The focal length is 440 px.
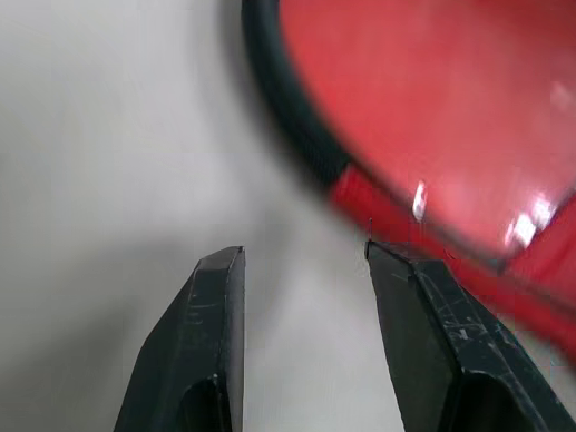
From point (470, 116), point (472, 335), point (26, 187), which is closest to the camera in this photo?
point (472, 335)

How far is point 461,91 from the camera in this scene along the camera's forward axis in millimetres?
161

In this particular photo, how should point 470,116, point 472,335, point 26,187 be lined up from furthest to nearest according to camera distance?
point 470,116, point 26,187, point 472,335

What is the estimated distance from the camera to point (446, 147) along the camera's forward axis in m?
0.15

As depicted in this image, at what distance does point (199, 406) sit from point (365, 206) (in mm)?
82

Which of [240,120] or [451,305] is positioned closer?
[451,305]

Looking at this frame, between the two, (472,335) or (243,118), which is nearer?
(472,335)

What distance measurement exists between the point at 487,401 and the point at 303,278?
0.233ft

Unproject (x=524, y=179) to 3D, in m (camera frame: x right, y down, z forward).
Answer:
(0.082, -0.013, 0.155)

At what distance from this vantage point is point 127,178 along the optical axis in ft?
0.41

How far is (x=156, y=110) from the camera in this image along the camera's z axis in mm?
135

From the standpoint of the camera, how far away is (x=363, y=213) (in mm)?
132

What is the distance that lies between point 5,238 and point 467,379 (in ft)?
0.36

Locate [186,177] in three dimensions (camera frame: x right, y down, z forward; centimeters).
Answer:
(-3.1, -1.2, 13.3)

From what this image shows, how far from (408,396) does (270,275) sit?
0.06m

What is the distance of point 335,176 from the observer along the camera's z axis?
5.19 inches

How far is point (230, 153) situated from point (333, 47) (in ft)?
0.17

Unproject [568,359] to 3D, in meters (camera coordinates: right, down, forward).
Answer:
(0.092, 0.047, 0.148)

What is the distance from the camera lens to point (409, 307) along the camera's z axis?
0.263 ft

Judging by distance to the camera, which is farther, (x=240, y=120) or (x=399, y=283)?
(x=240, y=120)

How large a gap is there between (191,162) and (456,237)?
0.09m

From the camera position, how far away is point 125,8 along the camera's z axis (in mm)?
139

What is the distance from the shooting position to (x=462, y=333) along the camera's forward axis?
0.07m
